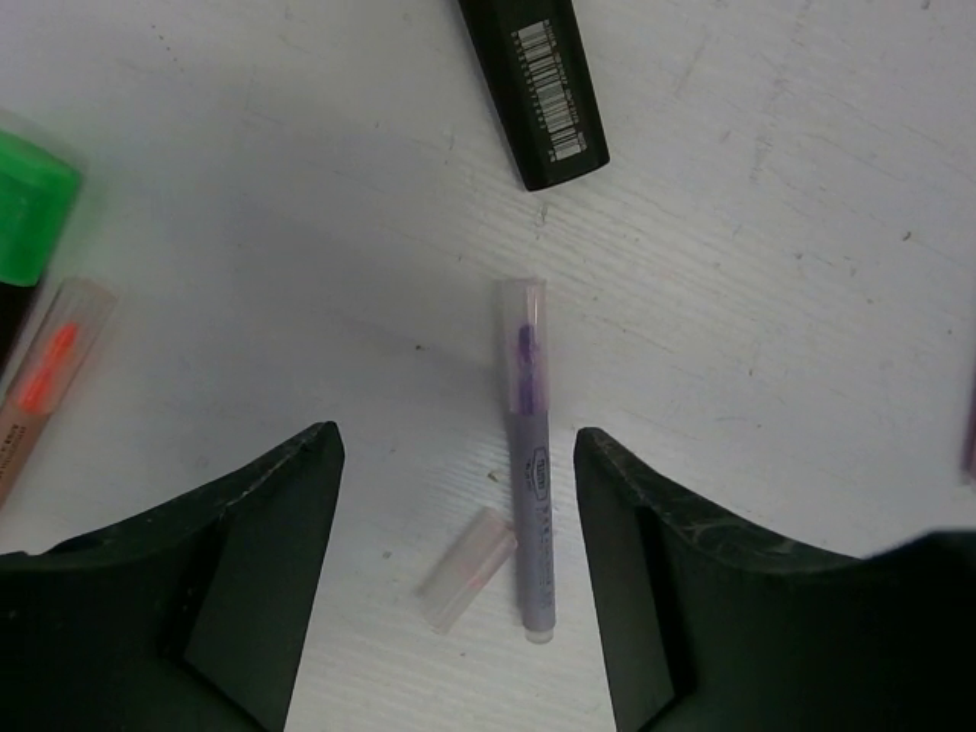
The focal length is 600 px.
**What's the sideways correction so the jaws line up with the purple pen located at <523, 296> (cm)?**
Right 1.9 cm

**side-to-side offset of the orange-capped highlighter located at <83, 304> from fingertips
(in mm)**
Left 104 mm

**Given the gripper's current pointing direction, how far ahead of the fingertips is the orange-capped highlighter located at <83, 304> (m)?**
0.036 m

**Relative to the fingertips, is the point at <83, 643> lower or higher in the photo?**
Lower

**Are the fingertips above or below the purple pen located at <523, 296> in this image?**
Below

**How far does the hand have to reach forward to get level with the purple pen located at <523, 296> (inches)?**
1.7 in

